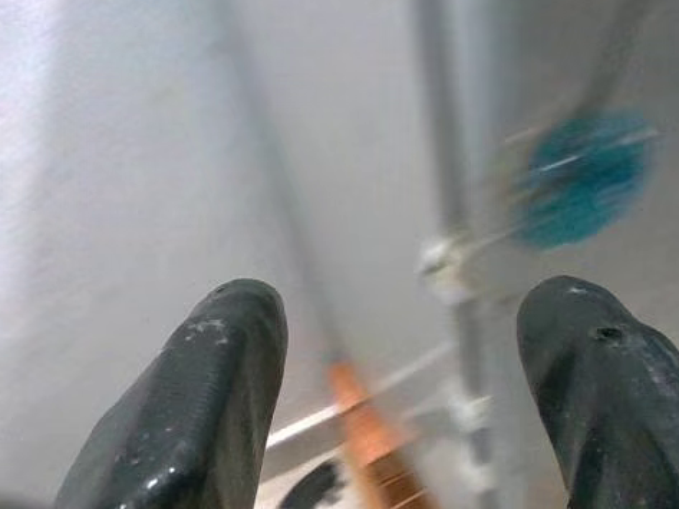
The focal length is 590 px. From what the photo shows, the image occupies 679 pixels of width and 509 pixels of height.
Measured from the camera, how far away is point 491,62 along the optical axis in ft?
0.695

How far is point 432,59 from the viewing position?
208 millimetres

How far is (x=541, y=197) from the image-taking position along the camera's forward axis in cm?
24.9

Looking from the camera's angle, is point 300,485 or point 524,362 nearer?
point 524,362

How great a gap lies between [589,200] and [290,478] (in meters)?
0.831

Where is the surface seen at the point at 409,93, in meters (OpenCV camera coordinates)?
(0.027, -0.062, 0.227)

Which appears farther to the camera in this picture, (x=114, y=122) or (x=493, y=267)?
(x=114, y=122)

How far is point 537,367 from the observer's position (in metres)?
0.090

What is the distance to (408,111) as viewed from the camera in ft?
0.775

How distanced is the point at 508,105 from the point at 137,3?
0.496 meters

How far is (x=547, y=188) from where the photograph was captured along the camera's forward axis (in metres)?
0.248

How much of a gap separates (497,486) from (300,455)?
2.072 ft

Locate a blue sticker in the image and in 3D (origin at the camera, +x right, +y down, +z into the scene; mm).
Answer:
(580, 195), at (108, -26, 257)

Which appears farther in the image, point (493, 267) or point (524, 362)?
point (493, 267)

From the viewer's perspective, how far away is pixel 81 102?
616mm

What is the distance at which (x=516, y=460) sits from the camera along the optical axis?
0.359 metres

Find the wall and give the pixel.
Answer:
(81, 151)

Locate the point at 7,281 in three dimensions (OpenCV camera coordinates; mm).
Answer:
(-371, 31, 666)

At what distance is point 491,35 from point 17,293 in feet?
2.104
